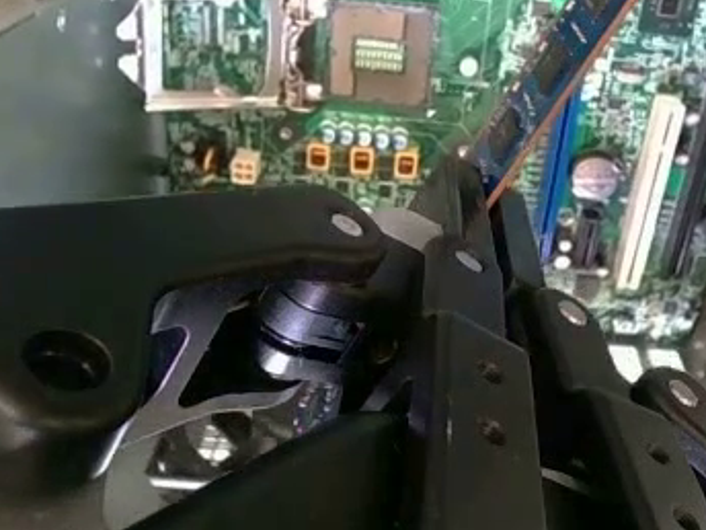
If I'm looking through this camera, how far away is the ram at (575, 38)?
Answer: 14.4 cm
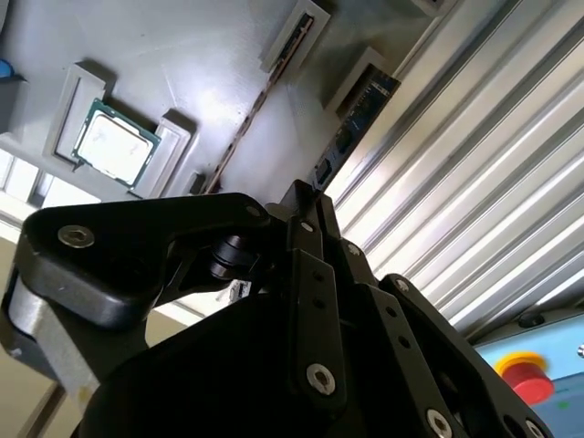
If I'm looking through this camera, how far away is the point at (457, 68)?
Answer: 18.9 cm
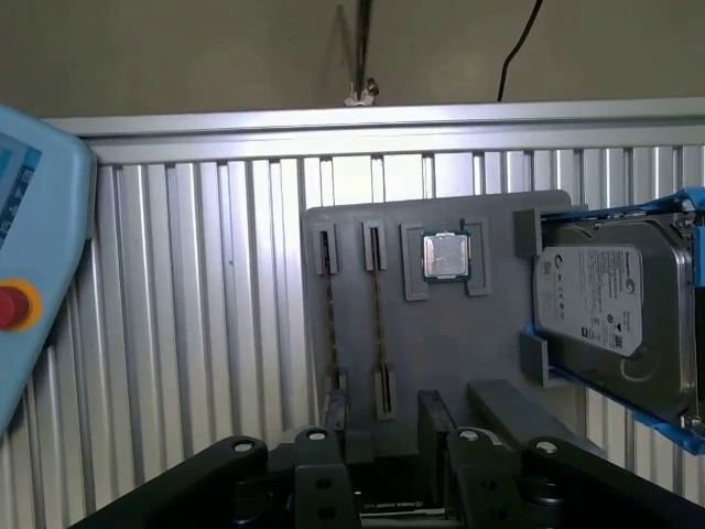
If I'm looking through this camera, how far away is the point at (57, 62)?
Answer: 104.9 cm
